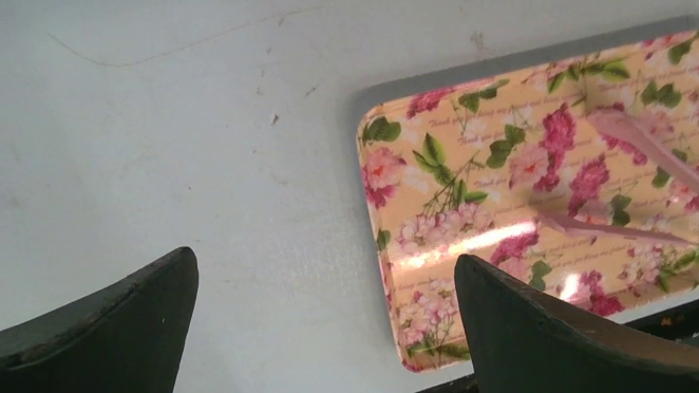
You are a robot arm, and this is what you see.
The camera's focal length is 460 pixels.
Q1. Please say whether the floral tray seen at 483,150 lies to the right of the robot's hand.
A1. Yes

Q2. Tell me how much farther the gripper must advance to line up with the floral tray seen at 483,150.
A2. Approximately 6.4 inches.

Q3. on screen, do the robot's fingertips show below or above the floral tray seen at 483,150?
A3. Below.

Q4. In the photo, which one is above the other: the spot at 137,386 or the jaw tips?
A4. The jaw tips.

